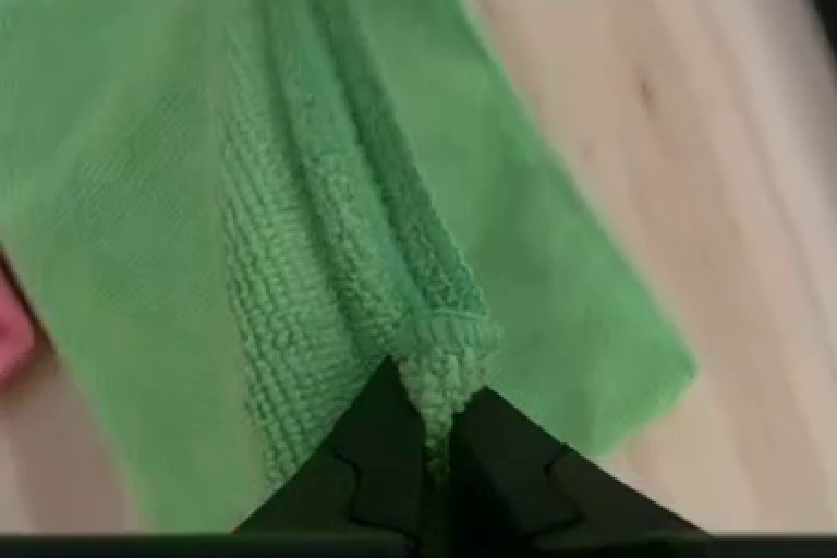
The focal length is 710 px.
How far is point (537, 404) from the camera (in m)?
0.205
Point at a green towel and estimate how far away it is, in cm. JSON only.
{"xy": [284, 208], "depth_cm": 11.3}
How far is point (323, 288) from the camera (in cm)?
10.9
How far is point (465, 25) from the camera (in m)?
0.220
